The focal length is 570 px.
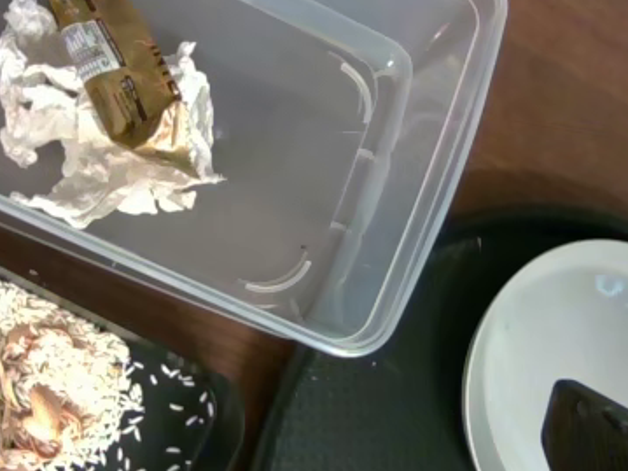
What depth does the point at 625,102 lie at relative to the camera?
15.75 inches

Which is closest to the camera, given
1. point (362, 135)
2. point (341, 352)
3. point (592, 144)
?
point (341, 352)

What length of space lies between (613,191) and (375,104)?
0.564 ft

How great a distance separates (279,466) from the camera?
0.996 ft

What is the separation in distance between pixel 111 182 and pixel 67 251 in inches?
2.36

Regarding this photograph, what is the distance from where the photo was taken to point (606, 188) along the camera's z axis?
38.4cm

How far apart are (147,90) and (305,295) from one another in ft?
0.449

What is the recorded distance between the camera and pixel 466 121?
24.4 cm

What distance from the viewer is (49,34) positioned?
10.87 inches

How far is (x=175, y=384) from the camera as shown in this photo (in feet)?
0.969

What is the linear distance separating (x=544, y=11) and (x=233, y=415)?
335mm

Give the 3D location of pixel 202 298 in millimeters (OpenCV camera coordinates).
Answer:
(-44, 25, 223)

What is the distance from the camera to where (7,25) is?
0.898 feet

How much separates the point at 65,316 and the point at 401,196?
0.589ft

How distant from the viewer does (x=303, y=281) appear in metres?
0.319

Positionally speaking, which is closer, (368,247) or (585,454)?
(585,454)

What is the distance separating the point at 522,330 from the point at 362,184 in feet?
0.418

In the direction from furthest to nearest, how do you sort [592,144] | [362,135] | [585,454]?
[592,144]
[362,135]
[585,454]

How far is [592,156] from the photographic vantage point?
1.266 feet

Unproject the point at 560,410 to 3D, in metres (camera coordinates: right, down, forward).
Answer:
(0.039, 0.028, 0.095)

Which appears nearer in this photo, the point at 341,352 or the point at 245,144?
the point at 341,352

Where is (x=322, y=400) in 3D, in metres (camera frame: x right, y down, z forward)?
(0.004, 0.089, 0.314)

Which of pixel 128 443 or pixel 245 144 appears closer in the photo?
pixel 128 443
